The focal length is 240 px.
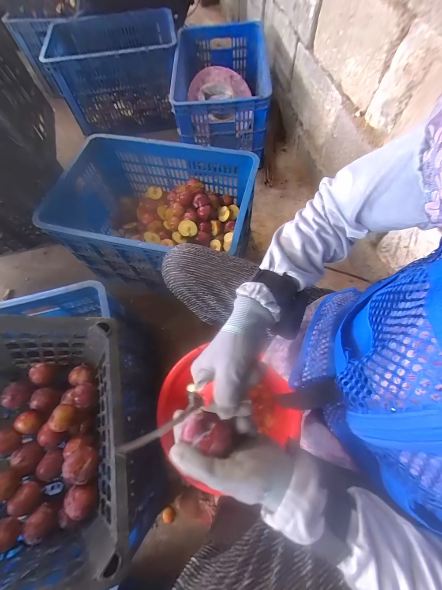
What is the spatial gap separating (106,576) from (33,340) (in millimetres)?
352

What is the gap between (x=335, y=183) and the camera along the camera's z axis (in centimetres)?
28.3

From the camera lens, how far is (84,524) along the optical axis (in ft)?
1.422

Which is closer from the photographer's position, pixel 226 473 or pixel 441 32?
pixel 226 473

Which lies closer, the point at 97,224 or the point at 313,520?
the point at 313,520

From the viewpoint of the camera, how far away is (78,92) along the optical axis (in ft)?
3.537

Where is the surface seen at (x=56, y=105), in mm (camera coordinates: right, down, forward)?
(-932, -1071, 1381)

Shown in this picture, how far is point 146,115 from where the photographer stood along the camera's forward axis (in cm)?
120.2

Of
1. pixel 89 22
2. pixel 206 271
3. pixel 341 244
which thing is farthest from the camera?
pixel 89 22

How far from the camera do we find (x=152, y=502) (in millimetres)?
538

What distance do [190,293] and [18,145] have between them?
674 mm

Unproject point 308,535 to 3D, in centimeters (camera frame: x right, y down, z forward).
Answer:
(7.5, 20.4, 20.8)

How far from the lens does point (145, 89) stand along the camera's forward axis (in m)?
1.126

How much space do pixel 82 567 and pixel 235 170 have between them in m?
0.875

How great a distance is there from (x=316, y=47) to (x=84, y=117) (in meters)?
1.036

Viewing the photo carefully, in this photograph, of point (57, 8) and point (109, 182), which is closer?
point (109, 182)

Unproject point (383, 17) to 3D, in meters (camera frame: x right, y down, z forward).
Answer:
(0.346, -0.590, 0.519)

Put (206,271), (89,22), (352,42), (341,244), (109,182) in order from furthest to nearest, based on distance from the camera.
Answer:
(89,22) > (109,182) > (352,42) > (206,271) > (341,244)

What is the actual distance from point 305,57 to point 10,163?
101.0cm

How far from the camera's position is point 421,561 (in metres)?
0.200

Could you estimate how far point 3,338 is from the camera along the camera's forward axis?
1.329ft

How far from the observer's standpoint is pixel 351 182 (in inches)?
10.29

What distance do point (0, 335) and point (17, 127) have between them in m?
0.590
